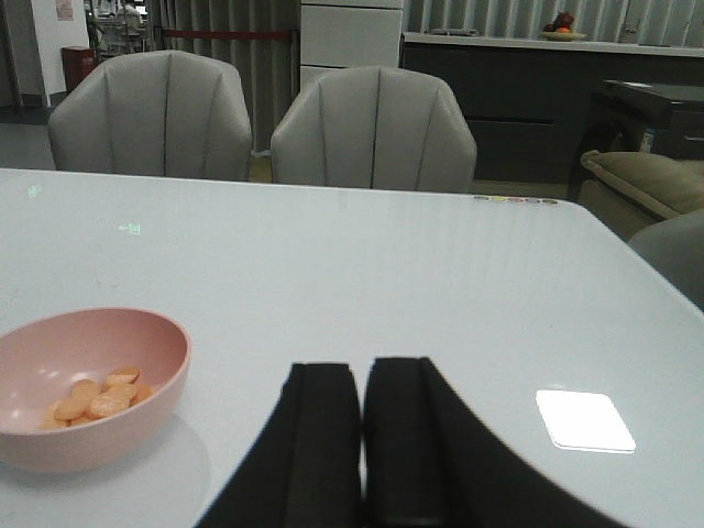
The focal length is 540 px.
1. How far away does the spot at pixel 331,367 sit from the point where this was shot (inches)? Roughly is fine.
5
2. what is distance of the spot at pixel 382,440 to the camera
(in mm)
94
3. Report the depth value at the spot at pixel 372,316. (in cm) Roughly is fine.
53
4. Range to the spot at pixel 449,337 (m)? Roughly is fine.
0.50
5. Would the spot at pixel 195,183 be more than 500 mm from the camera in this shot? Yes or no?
yes
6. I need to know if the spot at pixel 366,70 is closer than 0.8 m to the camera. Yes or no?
no
